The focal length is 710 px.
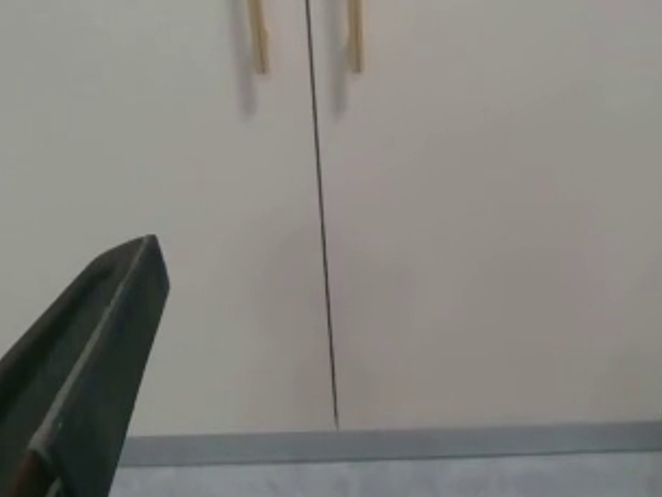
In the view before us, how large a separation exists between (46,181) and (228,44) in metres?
0.222

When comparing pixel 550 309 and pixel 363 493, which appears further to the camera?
pixel 363 493

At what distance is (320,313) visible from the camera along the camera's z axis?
75.5 centimetres

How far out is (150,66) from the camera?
2.048ft

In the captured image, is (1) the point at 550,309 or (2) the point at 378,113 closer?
(2) the point at 378,113

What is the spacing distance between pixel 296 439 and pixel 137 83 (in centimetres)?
49.1

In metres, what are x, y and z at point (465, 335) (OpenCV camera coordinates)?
(0.145, 0.094, 0.761)

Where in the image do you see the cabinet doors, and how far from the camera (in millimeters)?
[315,148], 658 millimeters

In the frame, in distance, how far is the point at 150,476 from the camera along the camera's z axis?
940 mm

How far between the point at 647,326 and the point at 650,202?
0.153m

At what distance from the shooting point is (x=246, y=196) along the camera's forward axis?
686 millimetres

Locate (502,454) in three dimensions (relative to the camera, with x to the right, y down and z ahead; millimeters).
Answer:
(227, 274, 922)

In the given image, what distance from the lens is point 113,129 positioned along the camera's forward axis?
0.656 metres

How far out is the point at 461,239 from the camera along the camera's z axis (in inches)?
27.58

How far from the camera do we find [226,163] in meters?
0.669

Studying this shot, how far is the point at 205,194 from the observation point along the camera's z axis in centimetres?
68.6

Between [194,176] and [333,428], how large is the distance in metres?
0.350
